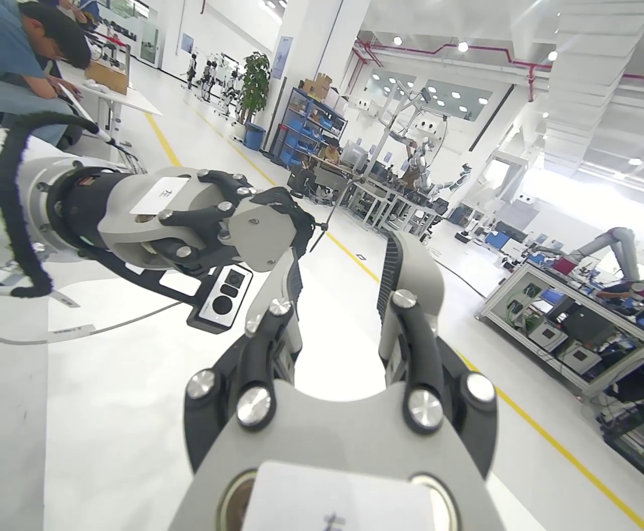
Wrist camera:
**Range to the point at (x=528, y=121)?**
527cm

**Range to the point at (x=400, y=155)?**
515cm

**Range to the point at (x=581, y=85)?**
341cm

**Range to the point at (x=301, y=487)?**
5cm

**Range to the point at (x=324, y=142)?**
476cm

